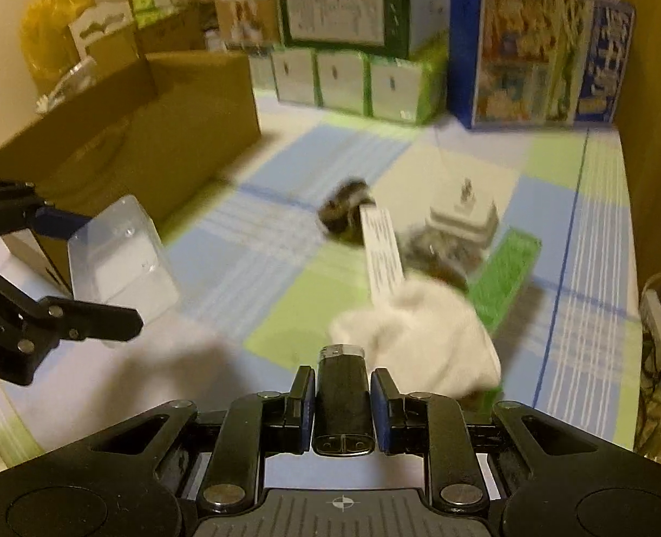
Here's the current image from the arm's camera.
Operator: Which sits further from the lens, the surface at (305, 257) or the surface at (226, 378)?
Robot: The surface at (305, 257) is farther.
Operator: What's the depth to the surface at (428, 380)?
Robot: Maybe 23.4cm.
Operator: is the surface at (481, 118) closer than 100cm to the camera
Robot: Yes
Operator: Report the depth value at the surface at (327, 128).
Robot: Roughly 55.6cm.
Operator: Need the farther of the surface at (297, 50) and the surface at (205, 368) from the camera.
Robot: The surface at (297, 50), it's more distant.
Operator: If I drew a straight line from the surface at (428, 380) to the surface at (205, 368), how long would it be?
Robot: Approximately 17.3cm.
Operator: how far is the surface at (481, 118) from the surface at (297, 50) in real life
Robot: That's roughly 28.7cm.
